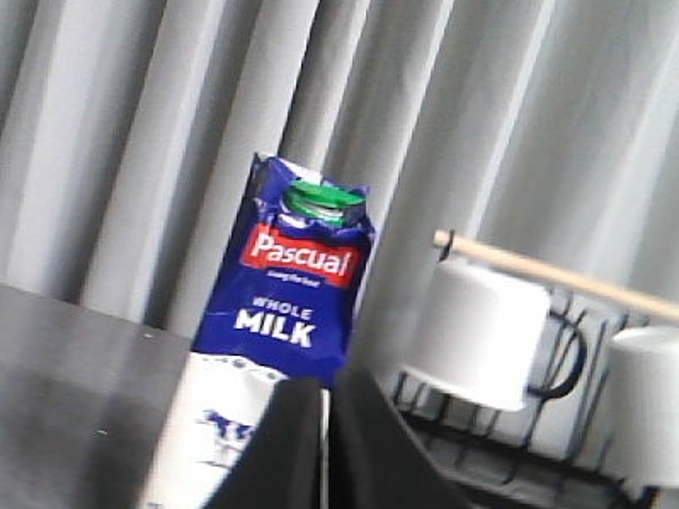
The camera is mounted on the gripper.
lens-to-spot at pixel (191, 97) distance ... 0.762 m.
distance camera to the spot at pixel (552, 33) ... 0.794 m.
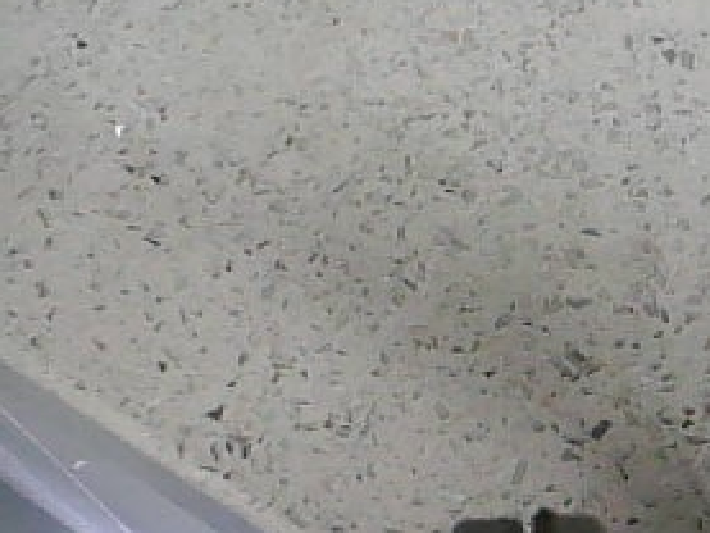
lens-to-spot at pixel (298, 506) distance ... 0.211 m.
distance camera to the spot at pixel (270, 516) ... 0.211 m.
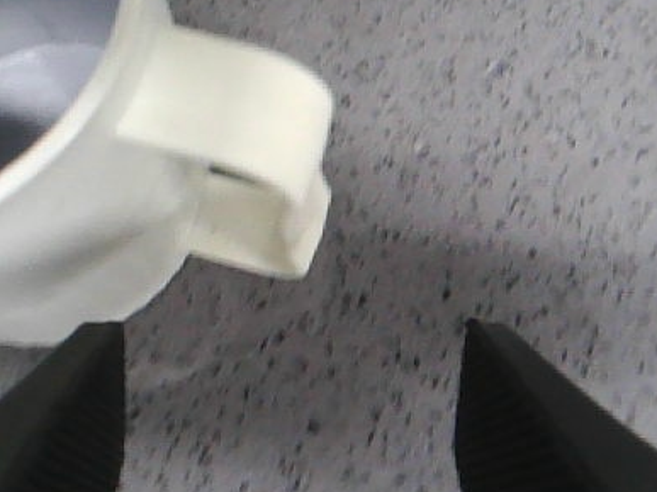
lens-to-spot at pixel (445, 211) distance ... 0.204 m.
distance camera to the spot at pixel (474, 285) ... 0.200 m.
